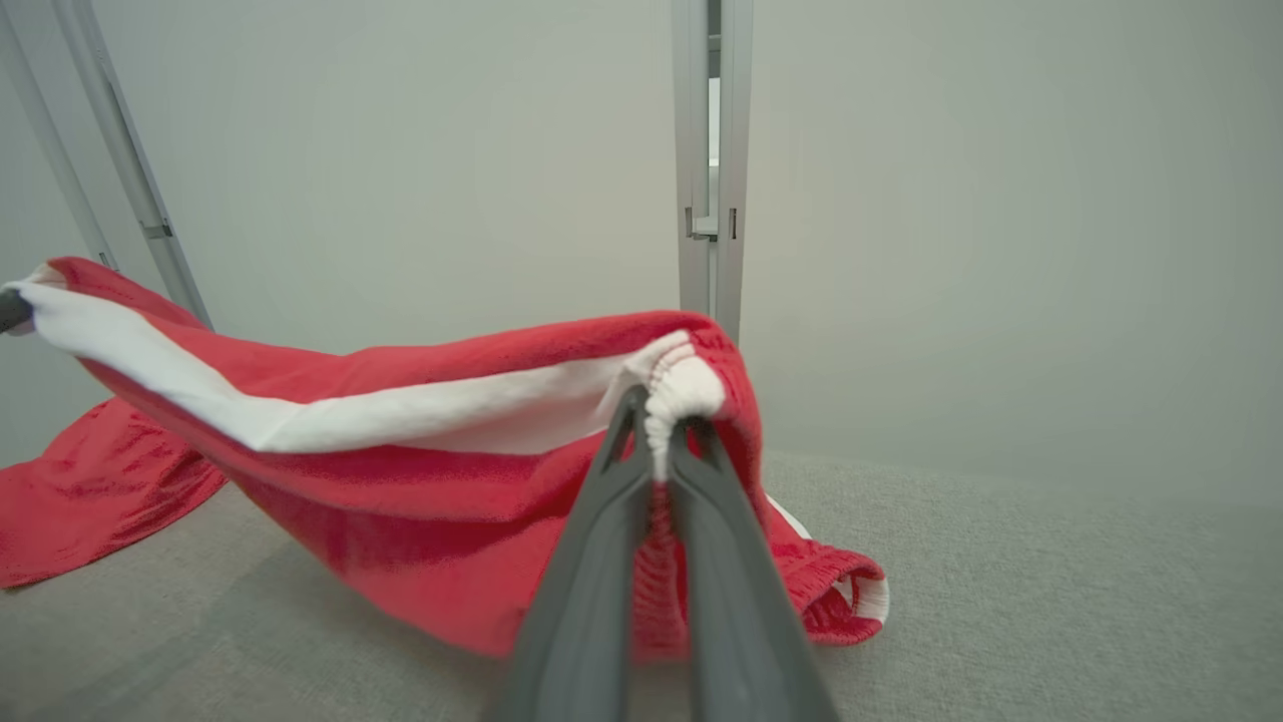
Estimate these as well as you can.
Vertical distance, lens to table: 21 cm
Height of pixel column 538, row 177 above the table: 19 cm
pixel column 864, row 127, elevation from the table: 23 cm
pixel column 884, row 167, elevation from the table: 19 cm
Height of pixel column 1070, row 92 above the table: 25 cm
